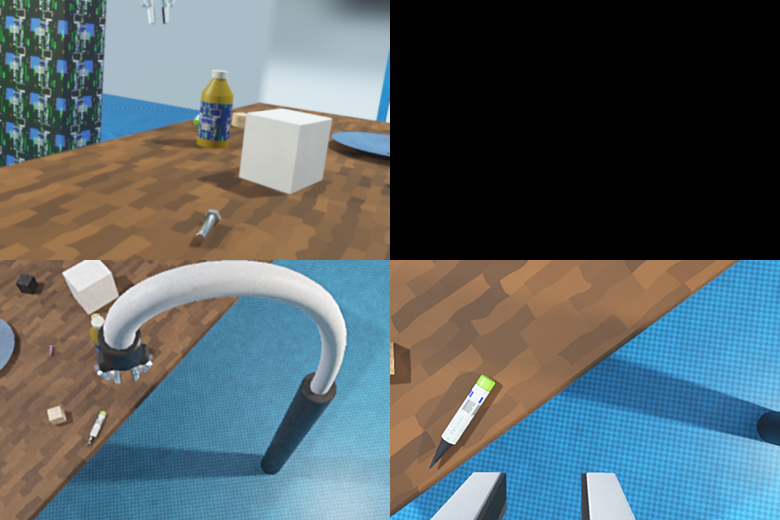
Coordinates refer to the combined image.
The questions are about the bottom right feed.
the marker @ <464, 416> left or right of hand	left
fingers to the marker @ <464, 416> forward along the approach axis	8.8 inches
